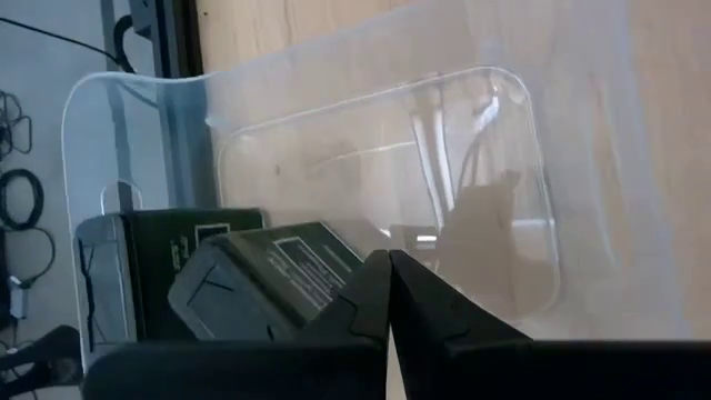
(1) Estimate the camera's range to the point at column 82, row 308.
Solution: Roughly 13.1cm
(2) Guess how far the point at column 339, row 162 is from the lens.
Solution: Roughly 19.1cm
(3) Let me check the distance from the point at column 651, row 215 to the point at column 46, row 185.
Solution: Roughly 205.3cm
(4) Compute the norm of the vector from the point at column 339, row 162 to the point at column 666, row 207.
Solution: Roughly 14.4cm
